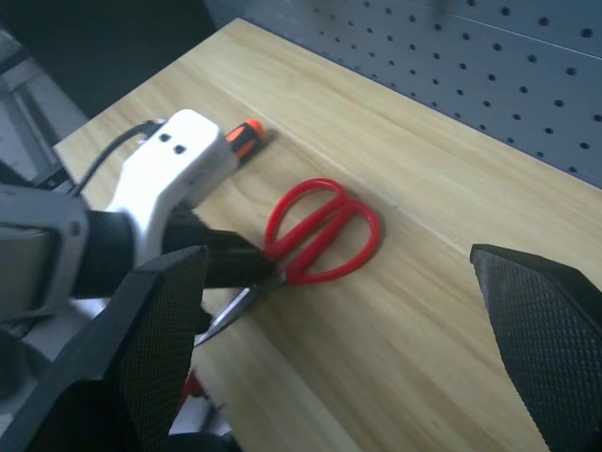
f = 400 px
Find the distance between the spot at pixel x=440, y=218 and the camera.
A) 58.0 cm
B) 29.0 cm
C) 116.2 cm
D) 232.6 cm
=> B
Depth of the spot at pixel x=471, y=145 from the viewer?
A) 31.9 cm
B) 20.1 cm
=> A
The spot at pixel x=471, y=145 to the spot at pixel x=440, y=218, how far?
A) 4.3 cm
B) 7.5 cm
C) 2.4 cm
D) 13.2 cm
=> B
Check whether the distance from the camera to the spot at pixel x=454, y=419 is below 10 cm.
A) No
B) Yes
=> A
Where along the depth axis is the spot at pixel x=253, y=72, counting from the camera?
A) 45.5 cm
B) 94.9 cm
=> A
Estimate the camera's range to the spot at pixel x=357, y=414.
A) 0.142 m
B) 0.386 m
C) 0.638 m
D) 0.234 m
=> D
